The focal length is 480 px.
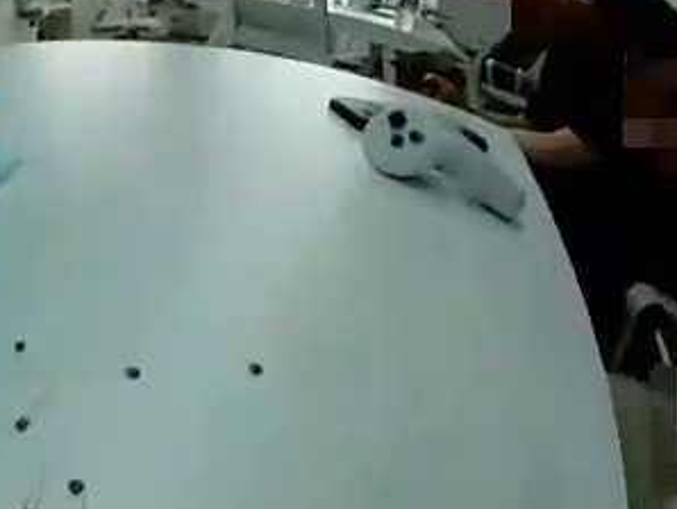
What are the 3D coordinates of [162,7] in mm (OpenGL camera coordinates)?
(-1340, 2339, -3730)

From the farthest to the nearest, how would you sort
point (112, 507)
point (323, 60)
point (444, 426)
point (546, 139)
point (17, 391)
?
point (323, 60), point (546, 139), point (444, 426), point (17, 391), point (112, 507)

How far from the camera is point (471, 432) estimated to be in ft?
0.61

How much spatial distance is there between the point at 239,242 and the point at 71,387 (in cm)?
12.1

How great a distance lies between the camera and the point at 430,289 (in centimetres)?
26.0

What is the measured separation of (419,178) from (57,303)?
11.45 inches

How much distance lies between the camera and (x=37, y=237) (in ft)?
0.72

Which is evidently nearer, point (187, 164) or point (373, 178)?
point (187, 164)

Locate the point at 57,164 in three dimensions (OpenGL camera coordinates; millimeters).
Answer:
(-184, 75, -291)

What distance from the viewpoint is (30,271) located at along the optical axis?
0.20 metres

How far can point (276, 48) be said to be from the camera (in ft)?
6.10

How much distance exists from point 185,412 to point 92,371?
41 millimetres

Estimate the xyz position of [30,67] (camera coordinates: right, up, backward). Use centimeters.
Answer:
(-38.2, 29.6, -53.1)

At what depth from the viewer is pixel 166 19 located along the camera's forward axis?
3802mm

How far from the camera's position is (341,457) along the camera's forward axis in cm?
15.8

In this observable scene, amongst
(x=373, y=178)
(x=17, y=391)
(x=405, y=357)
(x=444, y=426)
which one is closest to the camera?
(x=17, y=391)

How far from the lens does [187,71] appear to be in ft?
1.76

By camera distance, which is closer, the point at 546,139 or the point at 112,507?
the point at 112,507

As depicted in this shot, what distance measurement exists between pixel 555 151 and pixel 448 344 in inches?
23.65

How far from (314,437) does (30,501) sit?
3.97 inches

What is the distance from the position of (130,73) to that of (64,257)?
1.262 feet

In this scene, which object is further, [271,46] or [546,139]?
[271,46]

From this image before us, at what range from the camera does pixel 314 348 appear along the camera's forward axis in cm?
19.8
